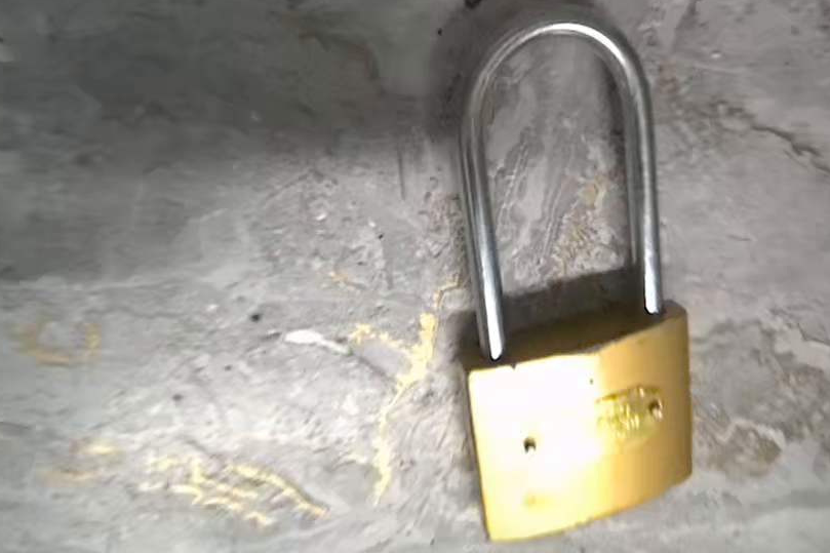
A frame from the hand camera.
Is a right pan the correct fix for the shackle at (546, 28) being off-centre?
yes
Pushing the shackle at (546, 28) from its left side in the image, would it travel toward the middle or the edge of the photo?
the edge
